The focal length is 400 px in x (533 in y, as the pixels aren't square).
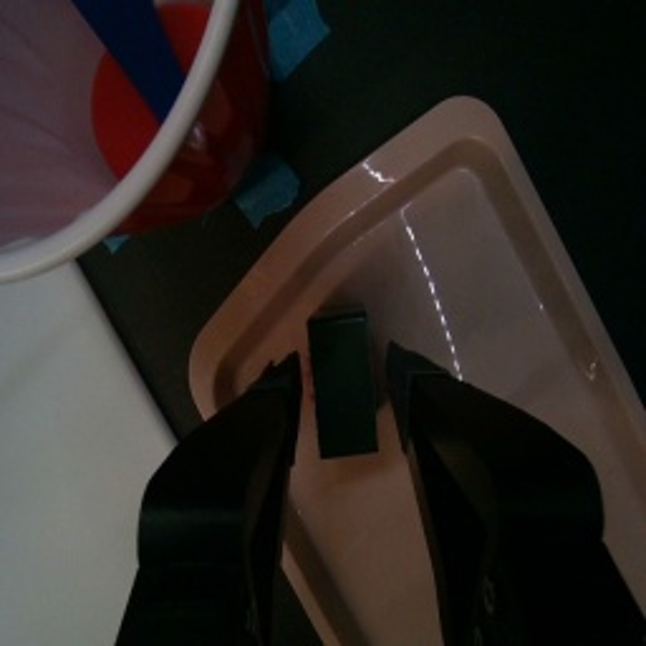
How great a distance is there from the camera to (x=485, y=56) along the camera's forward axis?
15.5 cm

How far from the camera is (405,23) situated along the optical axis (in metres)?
0.156

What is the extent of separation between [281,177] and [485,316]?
0.094 metres

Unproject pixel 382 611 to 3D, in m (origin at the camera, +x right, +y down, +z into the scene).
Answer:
(0.025, 0.096, 0.174)

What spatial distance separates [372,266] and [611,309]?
10.0 centimetres

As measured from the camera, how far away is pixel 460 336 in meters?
0.163

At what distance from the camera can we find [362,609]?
17.5 cm

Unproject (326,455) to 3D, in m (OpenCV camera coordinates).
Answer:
(0.000, 0.033, 0.132)

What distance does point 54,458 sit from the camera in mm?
178

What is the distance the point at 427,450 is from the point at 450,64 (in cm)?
11.5

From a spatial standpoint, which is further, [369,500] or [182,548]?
[369,500]

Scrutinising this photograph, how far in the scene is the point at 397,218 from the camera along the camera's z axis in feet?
0.530

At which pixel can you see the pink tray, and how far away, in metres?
[493, 281], 0.161 metres

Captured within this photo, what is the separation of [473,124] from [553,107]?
37 mm

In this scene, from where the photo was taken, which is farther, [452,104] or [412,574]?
[412,574]

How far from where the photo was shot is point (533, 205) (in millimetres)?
149

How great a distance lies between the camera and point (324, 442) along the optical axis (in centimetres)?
13.2

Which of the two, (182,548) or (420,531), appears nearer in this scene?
(182,548)
